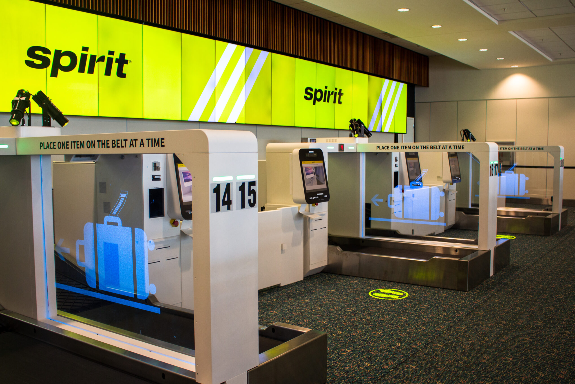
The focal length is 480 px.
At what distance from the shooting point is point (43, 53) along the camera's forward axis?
16.1 feet

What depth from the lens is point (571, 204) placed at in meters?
11.5

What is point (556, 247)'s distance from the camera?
6441 mm

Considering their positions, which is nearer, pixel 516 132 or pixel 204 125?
pixel 204 125

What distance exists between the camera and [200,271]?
1.86 metres

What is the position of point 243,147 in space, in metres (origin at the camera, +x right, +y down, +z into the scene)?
(-0.18, -0.18, 1.94)

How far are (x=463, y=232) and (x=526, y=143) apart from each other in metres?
8.00

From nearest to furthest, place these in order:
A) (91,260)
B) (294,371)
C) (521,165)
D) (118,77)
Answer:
1. (294,371)
2. (91,260)
3. (118,77)
4. (521,165)

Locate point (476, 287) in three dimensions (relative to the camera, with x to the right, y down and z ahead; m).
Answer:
(1.81, 0.91, 4.57)

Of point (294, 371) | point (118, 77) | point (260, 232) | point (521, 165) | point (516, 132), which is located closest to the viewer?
point (294, 371)

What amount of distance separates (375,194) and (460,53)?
5960mm

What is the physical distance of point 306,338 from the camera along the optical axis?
2438mm

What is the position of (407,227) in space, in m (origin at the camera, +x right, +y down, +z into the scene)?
(1.41, 0.41, 5.60)

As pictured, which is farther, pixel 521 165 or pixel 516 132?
pixel 516 132

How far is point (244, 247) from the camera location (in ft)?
6.58

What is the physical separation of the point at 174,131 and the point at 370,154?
4092 millimetres

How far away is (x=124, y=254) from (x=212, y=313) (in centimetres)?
98

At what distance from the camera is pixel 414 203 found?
5633 millimetres

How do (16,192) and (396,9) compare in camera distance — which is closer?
(16,192)

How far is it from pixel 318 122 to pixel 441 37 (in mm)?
2676

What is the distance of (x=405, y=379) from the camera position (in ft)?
8.80

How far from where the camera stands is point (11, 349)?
255cm

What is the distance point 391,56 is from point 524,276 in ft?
25.0
